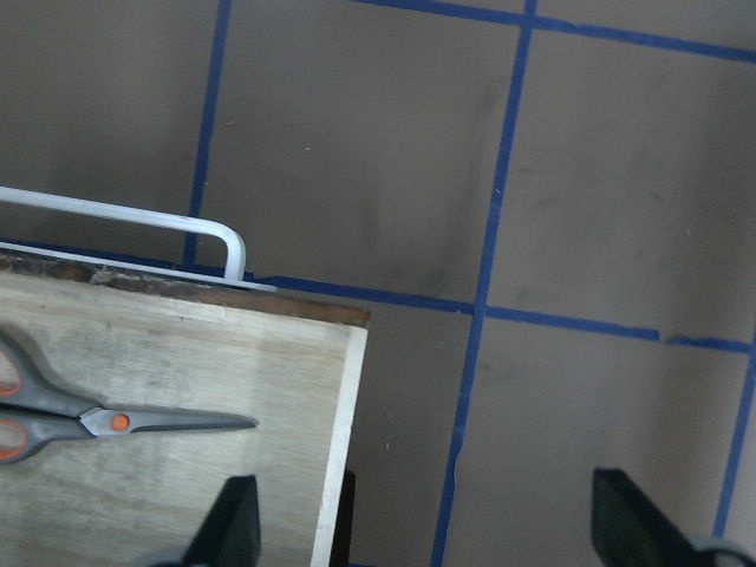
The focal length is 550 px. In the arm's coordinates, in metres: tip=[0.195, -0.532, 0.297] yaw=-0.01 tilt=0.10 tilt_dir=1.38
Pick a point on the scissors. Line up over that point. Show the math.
Scissors: pixel (40, 414)
Spot straight below the gripper: (392, 352)
Gap right in the picture ≈ -0.215 m
Gap up in the picture ≈ -0.014 m
Picture right, in the arm's axes = (cos(yaw), sin(yaw)) = (cos(-0.01), sin(-0.01)) = (1.000, -0.010)
Picture up, in the arm's axes = (-sin(yaw), cos(yaw)) = (0.010, 1.000)
Move = gap right * picture right + gap up * picture up = -0.215 * (1.000, -0.010) + (-0.014) * (0.010, 1.000) = (-0.215, -0.012) m
New position = tip + move = (0.195, -0.532) + (-0.215, -0.012) = (-0.020, -0.544) m
Distance to move = sqrt((-0.215)^2 + (-0.012)^2) = 0.215 m
Lined up before moving (within 0.02 m)? 0.215 >= 0.02, so no
